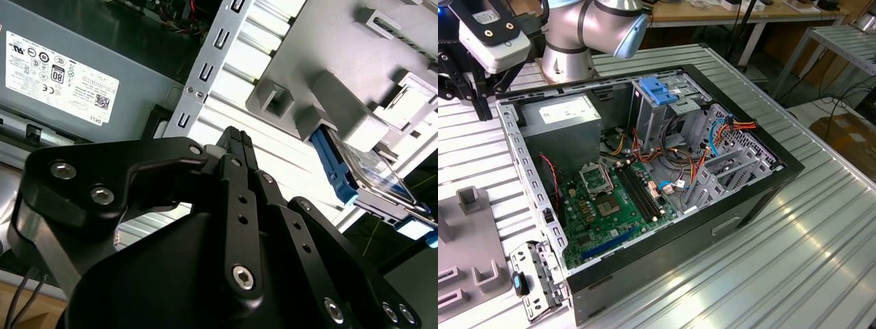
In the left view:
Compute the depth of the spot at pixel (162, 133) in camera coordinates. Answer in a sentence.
The estimated depth of the spot at pixel (162, 133) from the camera is 200 millimetres.
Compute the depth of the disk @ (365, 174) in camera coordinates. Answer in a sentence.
The estimated depth of the disk @ (365, 174) from the camera is 264 millimetres.
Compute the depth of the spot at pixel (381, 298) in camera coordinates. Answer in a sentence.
The estimated depth of the spot at pixel (381, 298) from the camera is 81 millimetres.
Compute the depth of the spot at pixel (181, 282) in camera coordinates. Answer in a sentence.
The estimated depth of the spot at pixel (181, 282) from the camera is 65 millimetres.
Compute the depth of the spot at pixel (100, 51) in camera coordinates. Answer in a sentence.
The estimated depth of the spot at pixel (100, 51) from the camera is 183 millimetres.
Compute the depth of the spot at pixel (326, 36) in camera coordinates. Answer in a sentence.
The estimated depth of the spot at pixel (326, 36) from the camera is 310 millimetres.
